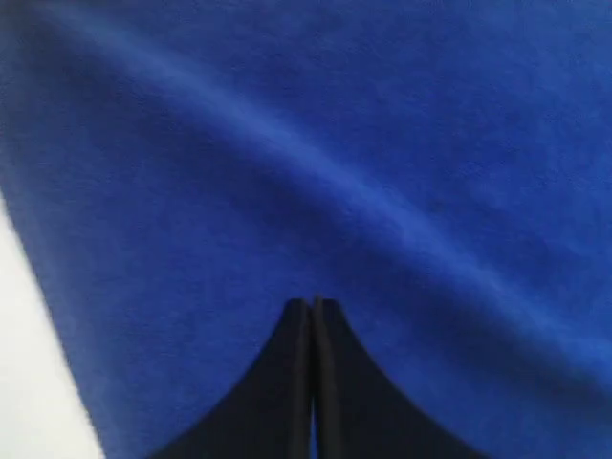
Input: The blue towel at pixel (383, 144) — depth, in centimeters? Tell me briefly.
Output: The distance between the lens and the blue towel at pixel (383, 144) is 18.2 centimeters.
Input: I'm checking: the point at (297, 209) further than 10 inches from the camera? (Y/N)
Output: N
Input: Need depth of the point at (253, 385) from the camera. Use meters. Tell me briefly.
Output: The distance from the camera to the point at (253, 385) is 0.078 meters.
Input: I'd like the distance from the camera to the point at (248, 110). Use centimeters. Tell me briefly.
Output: The estimated depth of the point at (248, 110) from the camera is 17.2 centimeters.
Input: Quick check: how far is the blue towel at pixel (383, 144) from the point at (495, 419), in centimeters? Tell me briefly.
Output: The distance from the blue towel at pixel (383, 144) to the point at (495, 419) is 12.1 centimeters.
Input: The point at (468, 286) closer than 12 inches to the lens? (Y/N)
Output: Y
